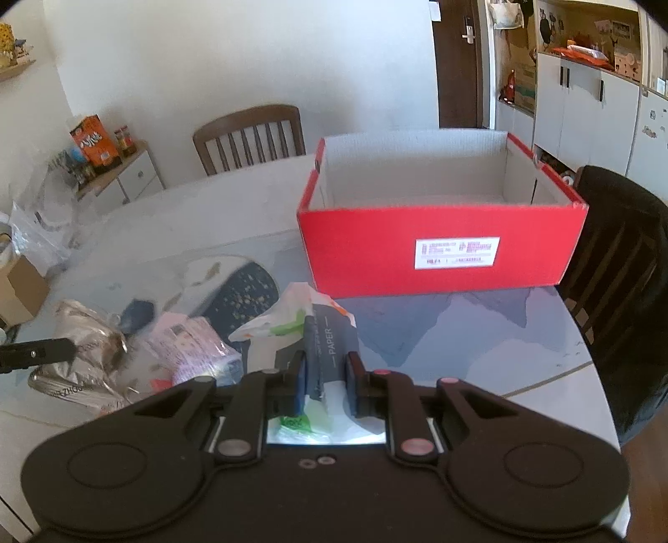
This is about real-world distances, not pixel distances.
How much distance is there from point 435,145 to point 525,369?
1.040 ft

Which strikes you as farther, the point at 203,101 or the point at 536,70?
the point at 536,70

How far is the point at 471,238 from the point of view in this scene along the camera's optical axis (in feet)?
0.83

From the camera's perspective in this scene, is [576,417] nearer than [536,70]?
Yes

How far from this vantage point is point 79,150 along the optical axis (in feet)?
2.96

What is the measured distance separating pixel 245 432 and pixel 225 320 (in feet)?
0.96

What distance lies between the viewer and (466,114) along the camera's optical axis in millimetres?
2554

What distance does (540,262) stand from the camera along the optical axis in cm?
26.3

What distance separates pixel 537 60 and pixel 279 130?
206.7cm

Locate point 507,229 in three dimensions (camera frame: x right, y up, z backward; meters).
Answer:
(0.160, 0.050, -0.240)

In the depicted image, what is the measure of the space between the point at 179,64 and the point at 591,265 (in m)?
1.52

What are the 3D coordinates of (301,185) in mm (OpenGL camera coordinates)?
(-47, 180, -537)

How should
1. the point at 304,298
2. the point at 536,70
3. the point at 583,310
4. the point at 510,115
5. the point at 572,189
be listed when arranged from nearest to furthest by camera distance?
the point at 304,298, the point at 572,189, the point at 583,310, the point at 536,70, the point at 510,115

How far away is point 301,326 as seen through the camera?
0.484ft

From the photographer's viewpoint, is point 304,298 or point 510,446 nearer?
point 510,446

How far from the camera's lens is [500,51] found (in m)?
1.89

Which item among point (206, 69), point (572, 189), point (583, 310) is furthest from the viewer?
point (206, 69)

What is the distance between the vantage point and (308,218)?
25.7cm

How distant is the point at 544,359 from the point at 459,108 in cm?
311.9

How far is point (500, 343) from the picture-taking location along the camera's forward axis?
25.6 cm

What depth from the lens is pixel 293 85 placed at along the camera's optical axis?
1.06 m

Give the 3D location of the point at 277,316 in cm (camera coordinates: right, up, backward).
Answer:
(-2.6, -1.6, -16.0)

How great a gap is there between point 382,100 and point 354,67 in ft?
0.61
